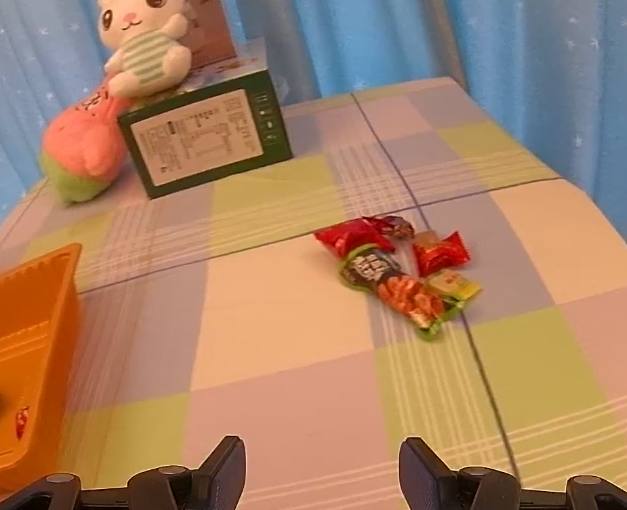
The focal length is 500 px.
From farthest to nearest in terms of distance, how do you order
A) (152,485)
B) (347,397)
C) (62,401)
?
(62,401), (347,397), (152,485)

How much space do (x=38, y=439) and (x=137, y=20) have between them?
0.512 m

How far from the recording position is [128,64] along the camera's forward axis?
59.9 cm

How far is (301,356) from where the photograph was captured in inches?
15.21

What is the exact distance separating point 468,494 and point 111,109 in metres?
0.759

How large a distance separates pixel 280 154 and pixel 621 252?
0.429 meters

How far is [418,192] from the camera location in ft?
1.745

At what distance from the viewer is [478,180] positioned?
527 mm

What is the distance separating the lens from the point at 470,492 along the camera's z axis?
0.087 meters

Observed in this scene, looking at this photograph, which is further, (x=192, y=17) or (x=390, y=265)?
(x=192, y=17)

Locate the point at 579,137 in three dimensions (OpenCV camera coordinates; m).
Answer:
(0.493, -0.236, 0.847)

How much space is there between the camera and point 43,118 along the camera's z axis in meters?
1.075

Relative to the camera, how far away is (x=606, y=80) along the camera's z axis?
78.4 cm

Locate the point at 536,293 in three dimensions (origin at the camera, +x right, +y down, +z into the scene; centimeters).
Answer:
(17.9, 2.7, 38.1)

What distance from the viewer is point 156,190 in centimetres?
66.5

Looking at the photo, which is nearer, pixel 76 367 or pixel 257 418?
pixel 257 418

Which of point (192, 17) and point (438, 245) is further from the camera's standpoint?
point (192, 17)

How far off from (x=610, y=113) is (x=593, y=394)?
0.750 m

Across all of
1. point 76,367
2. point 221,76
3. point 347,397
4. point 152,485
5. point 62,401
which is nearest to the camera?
point 152,485

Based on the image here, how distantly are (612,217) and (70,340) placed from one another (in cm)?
104.9

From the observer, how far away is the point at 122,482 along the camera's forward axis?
32.3cm

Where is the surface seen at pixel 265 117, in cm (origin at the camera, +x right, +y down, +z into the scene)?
(-6.1, -17.5, 62.8)

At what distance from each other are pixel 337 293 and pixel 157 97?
1.219 ft
